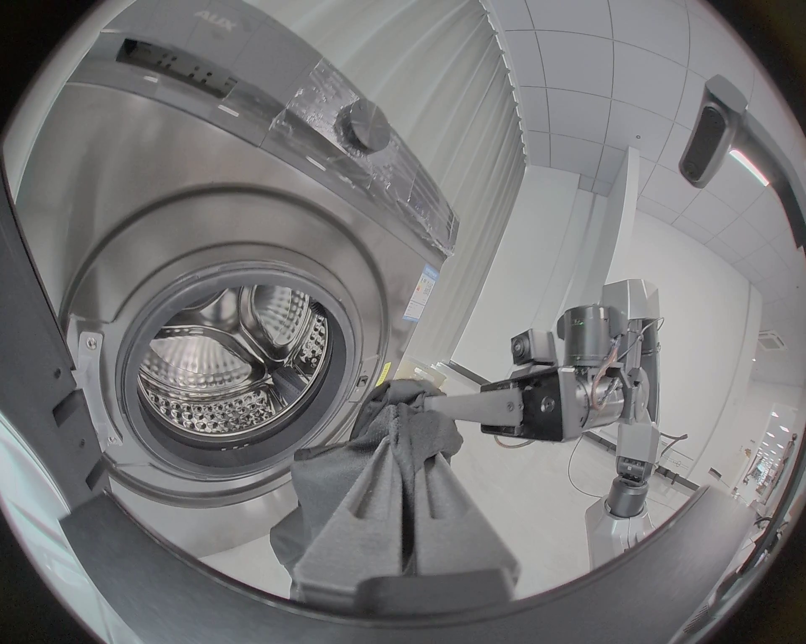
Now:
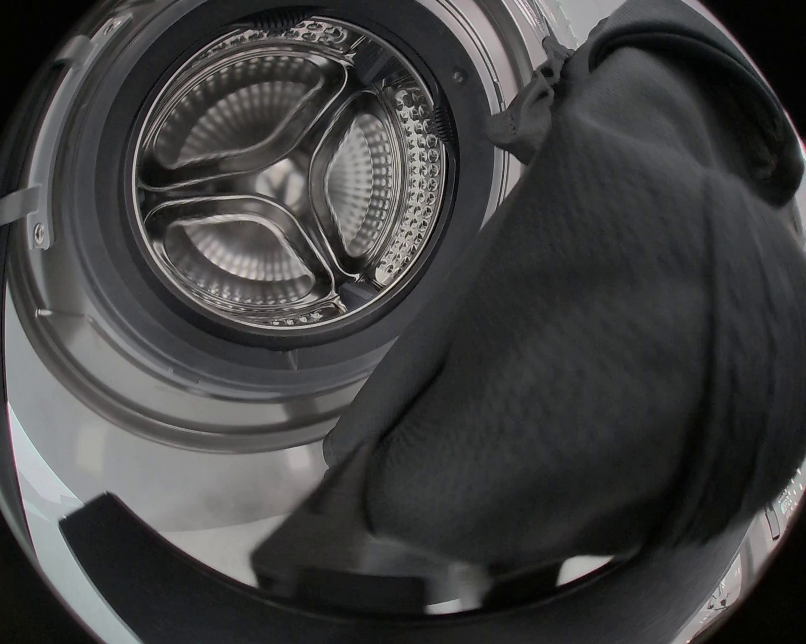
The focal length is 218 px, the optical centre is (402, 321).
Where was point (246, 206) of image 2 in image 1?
[193, 331]
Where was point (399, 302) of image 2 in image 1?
[303, 408]
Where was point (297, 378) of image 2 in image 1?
[250, 466]
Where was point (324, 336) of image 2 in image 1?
[261, 435]
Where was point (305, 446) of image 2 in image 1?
[259, 496]
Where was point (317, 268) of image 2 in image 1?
[252, 361]
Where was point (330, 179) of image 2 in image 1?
[254, 299]
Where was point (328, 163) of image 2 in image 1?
[251, 289]
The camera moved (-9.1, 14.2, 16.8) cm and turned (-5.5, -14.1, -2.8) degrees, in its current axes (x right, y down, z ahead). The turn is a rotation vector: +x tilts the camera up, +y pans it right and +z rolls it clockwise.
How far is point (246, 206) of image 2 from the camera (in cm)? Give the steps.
Same point in image 1: (193, 331)
Lens distortion: too large to triangulate
Estimated depth: about 27.9 cm
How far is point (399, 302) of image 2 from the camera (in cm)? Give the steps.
Same point in image 1: (303, 408)
Lens distortion: too large to triangulate
Estimated depth: about 25.5 cm
